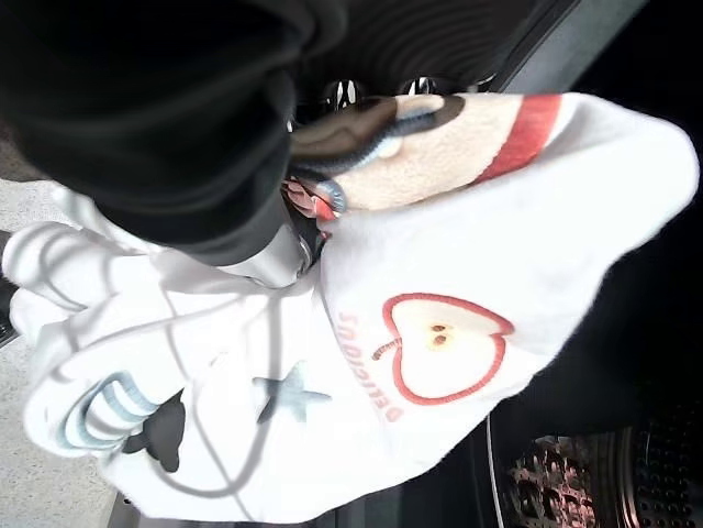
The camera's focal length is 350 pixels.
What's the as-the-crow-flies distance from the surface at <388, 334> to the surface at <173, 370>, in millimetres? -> 63 millimetres
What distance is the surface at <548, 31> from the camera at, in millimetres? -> 121 millimetres
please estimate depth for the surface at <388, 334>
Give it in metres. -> 0.090 metres
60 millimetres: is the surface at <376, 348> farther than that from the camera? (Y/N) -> Y
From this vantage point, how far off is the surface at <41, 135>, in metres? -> 0.045 metres
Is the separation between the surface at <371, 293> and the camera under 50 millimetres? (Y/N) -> N
